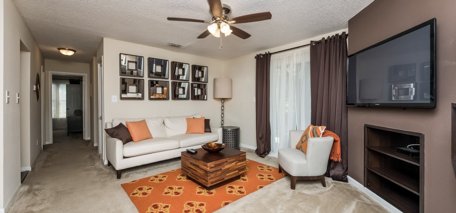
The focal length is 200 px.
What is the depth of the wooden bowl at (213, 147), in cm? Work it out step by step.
Edge pixels: (201, 146), (224, 148)
True size ≈ 34.3 cm
Size in pixels = √((224 - 201)² + (148 - 146)²) = 23 px
Distance = focal length × true size / size in pixels = 200 × 34.3 / 23 = 298.3 cm
